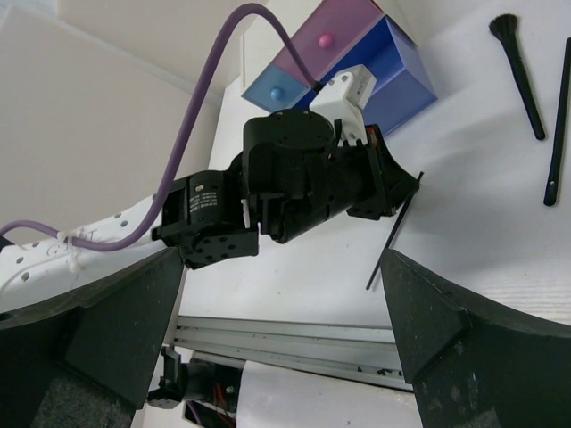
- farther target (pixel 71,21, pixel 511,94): pixel 71,21
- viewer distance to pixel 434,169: 42.8cm
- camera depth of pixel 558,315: 29.3cm
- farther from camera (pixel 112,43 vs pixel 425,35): pixel 112,43
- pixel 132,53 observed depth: 100.3cm
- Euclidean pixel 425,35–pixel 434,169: 22.1cm
